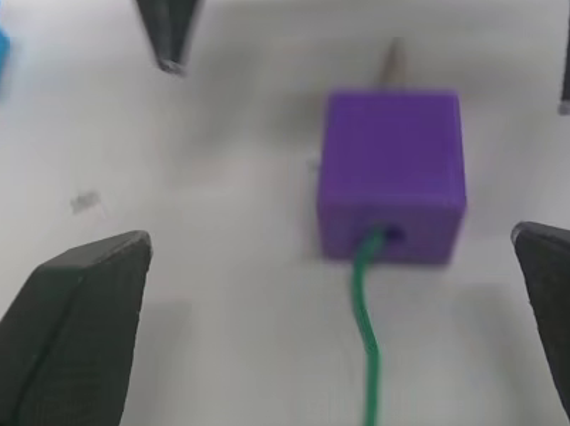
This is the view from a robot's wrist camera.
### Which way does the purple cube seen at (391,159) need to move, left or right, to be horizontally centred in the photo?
left

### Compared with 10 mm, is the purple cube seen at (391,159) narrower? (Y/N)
N

